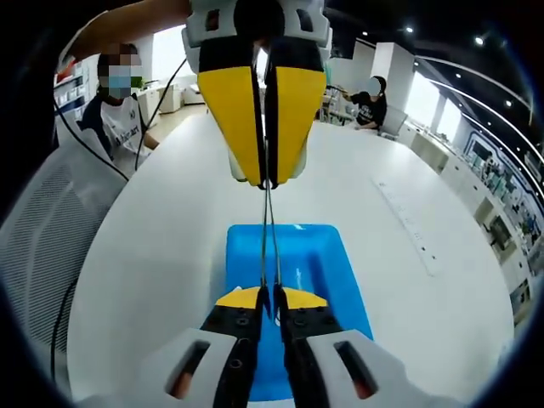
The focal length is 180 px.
[request] As seen in the photo, which lies farther from the camera: the spot at pixel 329,233 or the spot at pixel 412,177?
[reply] spot at pixel 412,177
[request] How far does the spot at pixel 137,261 lie from the point of view of this shot in cm? Number only.
[reply] 17.9
[request] Say the depth of the spot at pixel 282,311. (in cm) Number only.
[reply] 8.7
[request] Check whether the spot at pixel 136,127 lies at a greater depth than the spot at pixel 257,242.
[reply] Yes.
[request] So how far away from us is the spot at pixel 319,163 in this picture in cm? Number only.
[reply] 42.3
[request] What distance is there between the spot at pixel 136,127 and the spot at pixel 329,233 in cm? Number only.
[reply] 96.1
